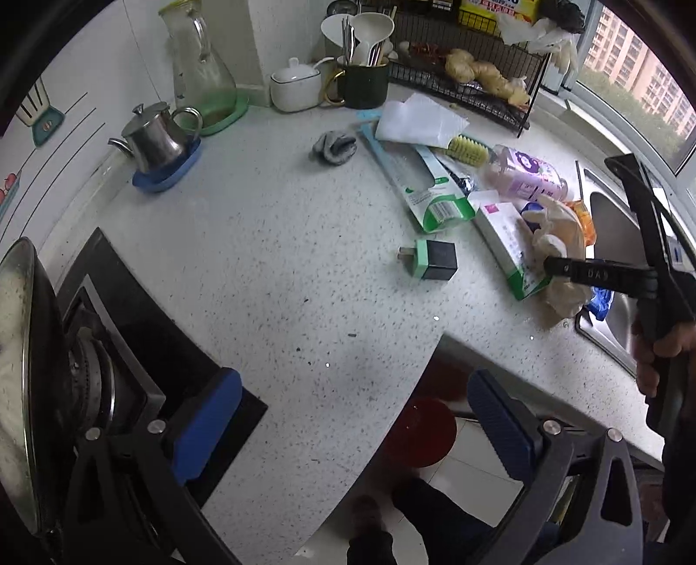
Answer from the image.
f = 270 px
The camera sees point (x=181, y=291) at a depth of 24.9 centimetres.
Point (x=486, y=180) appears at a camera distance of 31.4 centimetres.
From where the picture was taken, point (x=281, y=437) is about 19.8 centimetres away.
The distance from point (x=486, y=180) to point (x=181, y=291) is 41.2 centimetres.
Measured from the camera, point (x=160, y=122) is 24.5 centimetres away.
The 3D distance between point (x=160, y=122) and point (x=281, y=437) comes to 42.2 centimetres.
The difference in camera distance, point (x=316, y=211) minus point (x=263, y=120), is -8.6 centimetres.
